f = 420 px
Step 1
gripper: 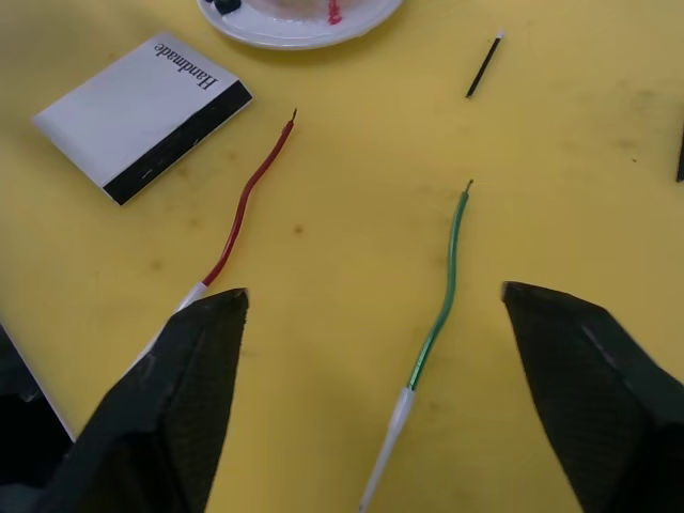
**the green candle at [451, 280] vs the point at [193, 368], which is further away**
green candle at [451, 280]

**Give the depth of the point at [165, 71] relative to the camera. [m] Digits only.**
0.21

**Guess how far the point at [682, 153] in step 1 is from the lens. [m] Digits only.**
0.18

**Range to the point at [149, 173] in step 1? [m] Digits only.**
0.19

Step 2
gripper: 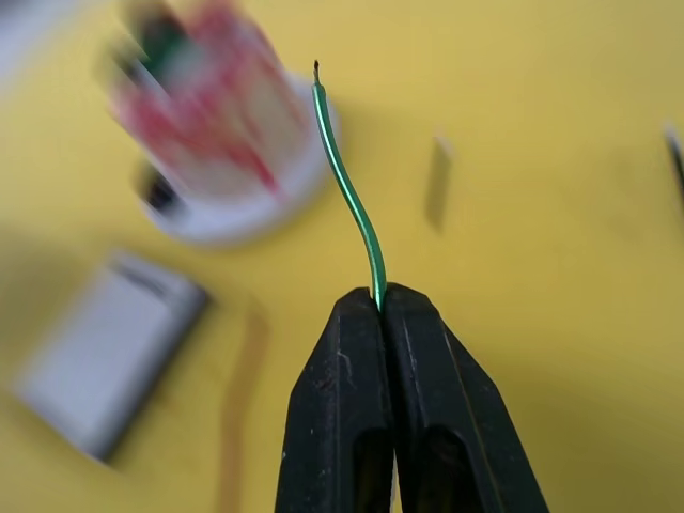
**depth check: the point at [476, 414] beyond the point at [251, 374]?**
no

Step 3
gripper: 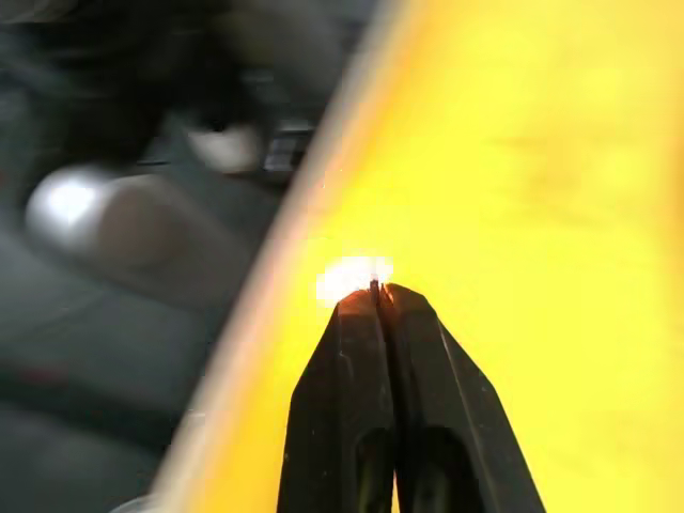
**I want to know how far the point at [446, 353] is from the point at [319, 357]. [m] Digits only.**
0.02

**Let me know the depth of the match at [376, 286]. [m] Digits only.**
0.09

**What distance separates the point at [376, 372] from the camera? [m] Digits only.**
0.07

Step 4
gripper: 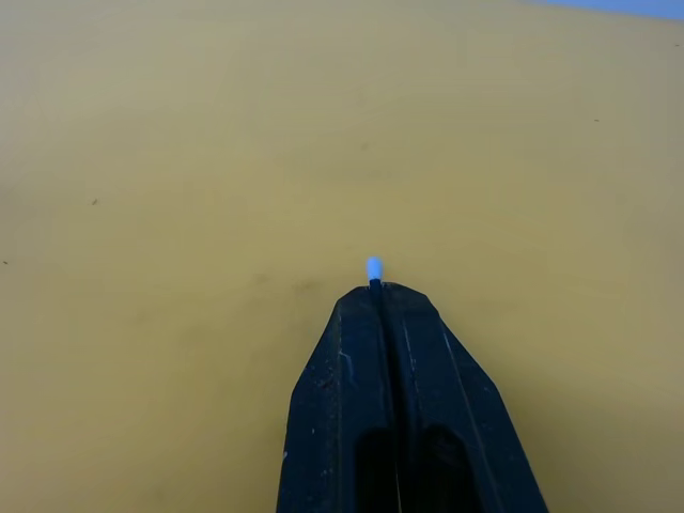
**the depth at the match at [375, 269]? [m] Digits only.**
0.11

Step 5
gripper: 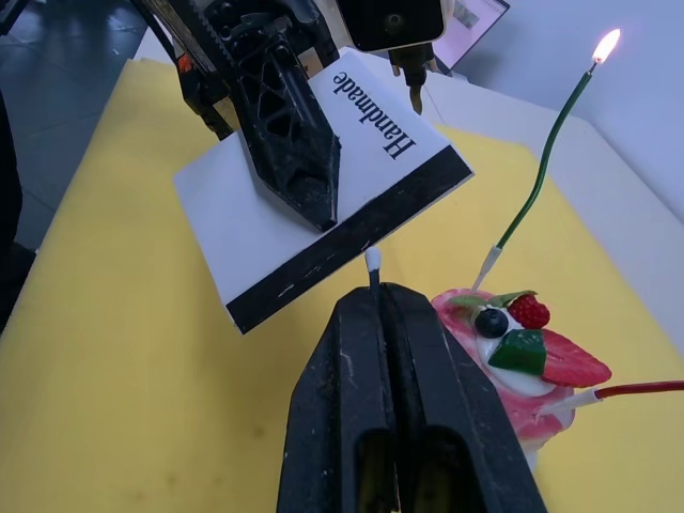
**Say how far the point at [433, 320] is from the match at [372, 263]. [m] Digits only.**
0.04

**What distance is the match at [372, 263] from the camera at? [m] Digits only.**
0.11

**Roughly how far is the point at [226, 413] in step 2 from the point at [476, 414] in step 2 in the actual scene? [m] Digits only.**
0.14

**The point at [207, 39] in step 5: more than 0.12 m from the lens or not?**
yes

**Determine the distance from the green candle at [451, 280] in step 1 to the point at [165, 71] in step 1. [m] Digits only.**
0.18

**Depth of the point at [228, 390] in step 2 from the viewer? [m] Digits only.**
0.18

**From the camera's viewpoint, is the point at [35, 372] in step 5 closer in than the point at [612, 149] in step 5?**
yes

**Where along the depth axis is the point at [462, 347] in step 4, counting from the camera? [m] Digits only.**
0.07

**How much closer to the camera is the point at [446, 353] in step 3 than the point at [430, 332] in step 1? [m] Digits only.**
0.08

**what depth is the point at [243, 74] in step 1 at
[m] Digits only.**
0.22

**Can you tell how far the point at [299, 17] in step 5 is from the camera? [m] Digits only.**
0.15

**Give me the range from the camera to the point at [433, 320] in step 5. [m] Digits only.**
0.08

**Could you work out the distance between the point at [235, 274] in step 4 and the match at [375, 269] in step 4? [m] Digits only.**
0.04

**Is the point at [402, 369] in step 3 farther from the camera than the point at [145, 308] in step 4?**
no

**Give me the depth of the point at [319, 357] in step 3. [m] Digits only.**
0.07

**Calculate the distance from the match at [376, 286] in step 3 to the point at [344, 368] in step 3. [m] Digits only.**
0.03

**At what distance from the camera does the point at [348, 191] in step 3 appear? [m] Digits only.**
0.17

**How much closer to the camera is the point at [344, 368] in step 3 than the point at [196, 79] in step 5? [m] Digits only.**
0.09

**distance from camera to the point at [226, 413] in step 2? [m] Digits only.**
0.18

